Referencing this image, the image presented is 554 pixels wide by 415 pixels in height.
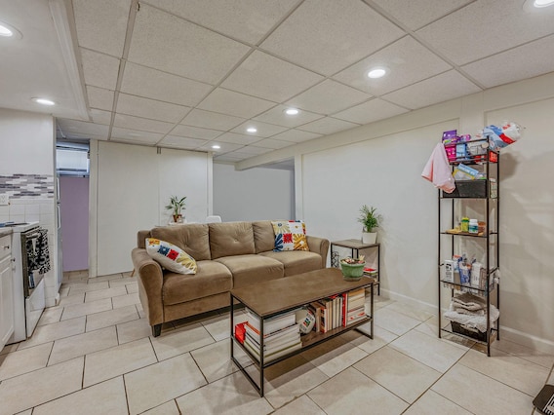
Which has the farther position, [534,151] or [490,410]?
[534,151]

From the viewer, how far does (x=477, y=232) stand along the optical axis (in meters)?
2.29

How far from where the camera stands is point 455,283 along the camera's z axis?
2361 millimetres

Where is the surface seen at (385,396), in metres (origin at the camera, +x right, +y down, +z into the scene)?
(0.72, 1.24, 1.72)

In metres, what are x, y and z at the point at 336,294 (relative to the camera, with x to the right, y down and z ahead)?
(0.50, 0.72, 2.17)

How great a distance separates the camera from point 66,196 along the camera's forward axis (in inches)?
200

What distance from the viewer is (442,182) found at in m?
2.35

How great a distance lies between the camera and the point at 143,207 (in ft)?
17.0

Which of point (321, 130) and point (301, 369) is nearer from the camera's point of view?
point (301, 369)

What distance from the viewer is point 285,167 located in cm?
774

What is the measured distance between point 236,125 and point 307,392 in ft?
10.4

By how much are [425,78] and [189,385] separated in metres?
3.05

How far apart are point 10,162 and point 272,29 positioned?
343 cm

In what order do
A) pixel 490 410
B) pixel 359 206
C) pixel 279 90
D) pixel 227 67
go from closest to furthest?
pixel 490 410, pixel 227 67, pixel 279 90, pixel 359 206

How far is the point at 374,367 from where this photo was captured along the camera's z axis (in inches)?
79.1

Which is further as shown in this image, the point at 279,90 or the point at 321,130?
the point at 321,130

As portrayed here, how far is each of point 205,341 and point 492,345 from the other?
8.43ft

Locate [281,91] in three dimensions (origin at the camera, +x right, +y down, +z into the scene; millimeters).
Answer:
(51, -1116, 2557)

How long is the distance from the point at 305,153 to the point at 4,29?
3791 millimetres

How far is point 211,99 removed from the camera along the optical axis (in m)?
2.79

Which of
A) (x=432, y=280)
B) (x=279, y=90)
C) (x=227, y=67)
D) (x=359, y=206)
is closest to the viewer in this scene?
(x=227, y=67)

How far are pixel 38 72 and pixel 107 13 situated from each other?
1298 mm

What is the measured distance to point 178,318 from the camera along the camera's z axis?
2.66 metres
